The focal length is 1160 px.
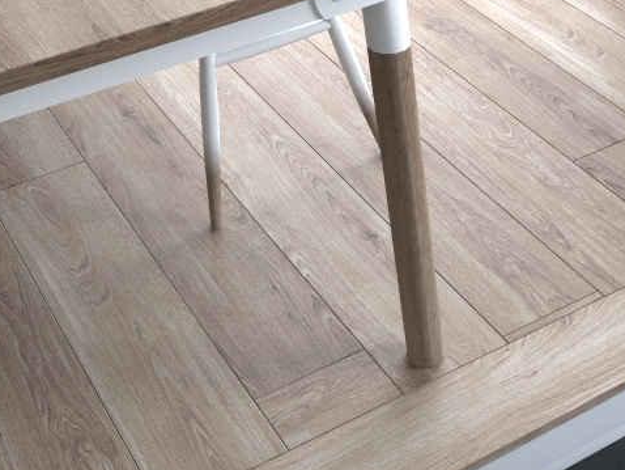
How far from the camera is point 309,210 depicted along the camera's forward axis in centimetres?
216

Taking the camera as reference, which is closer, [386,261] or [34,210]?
[386,261]

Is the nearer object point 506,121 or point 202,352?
point 202,352

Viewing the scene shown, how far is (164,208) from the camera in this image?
218 centimetres

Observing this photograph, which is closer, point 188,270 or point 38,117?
point 188,270

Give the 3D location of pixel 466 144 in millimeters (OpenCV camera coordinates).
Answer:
(307, -180, 2295)

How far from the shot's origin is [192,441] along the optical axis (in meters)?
1.76

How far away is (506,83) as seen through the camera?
2460mm

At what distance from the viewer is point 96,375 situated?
1.87 m

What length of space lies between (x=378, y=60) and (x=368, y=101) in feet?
2.23

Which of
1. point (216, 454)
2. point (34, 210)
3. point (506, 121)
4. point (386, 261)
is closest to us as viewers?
point (216, 454)

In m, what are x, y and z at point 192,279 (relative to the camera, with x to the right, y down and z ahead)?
(-0.21, 0.08, 2.03)

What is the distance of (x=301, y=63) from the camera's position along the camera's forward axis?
2.56 metres

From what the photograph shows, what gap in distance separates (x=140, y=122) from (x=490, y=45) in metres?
0.81

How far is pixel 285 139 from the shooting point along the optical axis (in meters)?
2.34

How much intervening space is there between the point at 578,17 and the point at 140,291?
1.27m

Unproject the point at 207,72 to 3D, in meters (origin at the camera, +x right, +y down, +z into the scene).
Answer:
(-0.18, -0.28, 1.97)

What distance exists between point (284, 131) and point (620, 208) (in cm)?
69

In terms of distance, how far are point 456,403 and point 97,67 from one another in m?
0.81

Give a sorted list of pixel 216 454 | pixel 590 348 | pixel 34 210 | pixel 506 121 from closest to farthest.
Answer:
pixel 216 454, pixel 590 348, pixel 34 210, pixel 506 121

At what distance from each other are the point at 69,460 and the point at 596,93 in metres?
1.32

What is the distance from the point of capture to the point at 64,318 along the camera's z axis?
1972 millimetres

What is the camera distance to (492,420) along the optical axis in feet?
5.76
